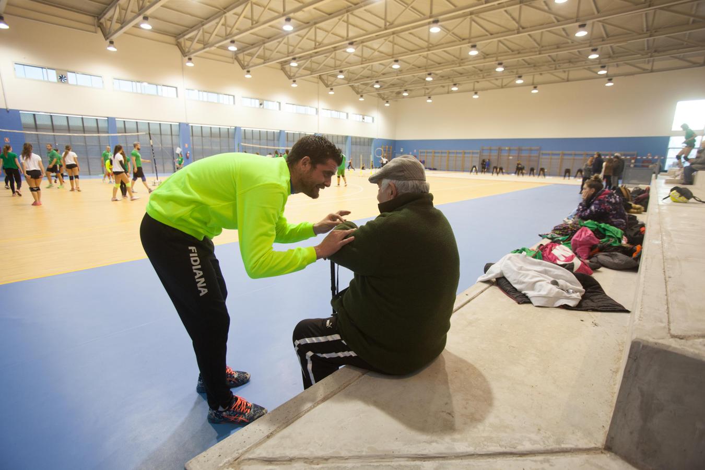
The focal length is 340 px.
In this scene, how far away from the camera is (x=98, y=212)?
8.84m

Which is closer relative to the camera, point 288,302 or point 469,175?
point 288,302

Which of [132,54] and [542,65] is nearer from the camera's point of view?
[132,54]

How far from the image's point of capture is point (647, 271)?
1915 mm

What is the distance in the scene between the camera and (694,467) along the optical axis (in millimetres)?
1132

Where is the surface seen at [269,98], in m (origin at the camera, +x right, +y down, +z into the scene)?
(-6.88, -11.28, 28.03)

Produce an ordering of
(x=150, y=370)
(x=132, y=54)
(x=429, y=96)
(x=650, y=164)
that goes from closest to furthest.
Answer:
(x=150, y=370)
(x=132, y=54)
(x=650, y=164)
(x=429, y=96)

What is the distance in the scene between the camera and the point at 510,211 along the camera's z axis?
33.5ft

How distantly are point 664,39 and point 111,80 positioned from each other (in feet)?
112

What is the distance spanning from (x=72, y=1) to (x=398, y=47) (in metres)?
19.1

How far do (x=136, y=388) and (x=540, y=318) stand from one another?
3.19 meters

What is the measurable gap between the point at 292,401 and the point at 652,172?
2165 cm

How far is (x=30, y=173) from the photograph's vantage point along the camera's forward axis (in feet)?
31.4

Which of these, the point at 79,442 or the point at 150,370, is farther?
the point at 150,370

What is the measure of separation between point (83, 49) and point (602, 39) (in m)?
30.0

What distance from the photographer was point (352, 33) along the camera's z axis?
22.2 metres

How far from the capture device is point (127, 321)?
3.38 metres

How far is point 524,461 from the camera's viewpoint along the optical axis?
136cm

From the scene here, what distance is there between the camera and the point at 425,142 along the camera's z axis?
39375 mm

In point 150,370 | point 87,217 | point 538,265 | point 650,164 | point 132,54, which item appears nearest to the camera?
point 150,370

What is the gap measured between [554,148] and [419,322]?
116 ft

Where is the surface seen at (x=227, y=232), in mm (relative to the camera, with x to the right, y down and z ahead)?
(-2744, -63, 7477)

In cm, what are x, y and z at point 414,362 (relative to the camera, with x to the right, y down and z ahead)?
(34, 70, 186)
